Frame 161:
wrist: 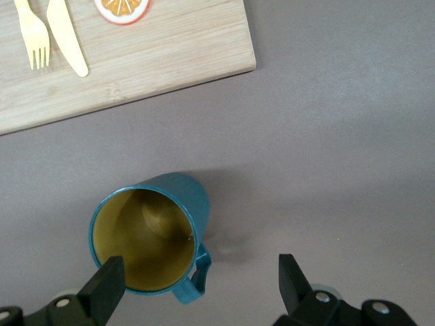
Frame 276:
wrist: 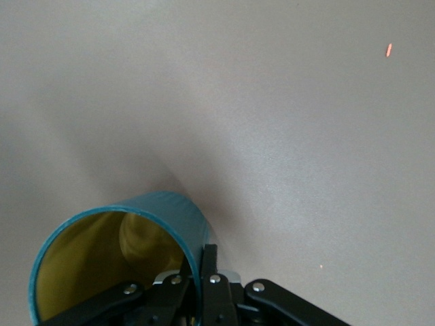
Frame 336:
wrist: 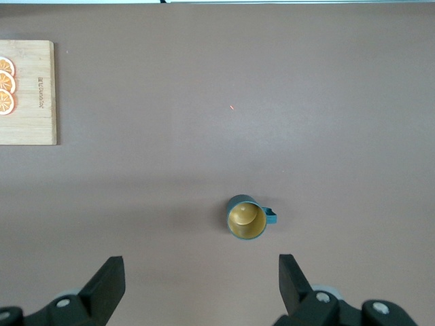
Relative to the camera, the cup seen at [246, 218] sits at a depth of 62.6cm.
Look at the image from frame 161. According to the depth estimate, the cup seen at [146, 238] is 26.1cm from the camera.
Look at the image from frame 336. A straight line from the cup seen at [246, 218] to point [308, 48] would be 42.6cm long.
